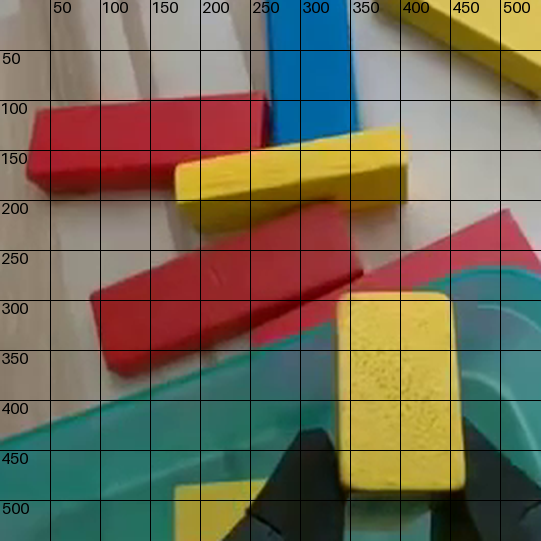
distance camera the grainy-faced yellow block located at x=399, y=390 86mm
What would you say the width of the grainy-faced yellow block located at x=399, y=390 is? 16mm
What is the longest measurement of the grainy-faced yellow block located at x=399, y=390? 26mm
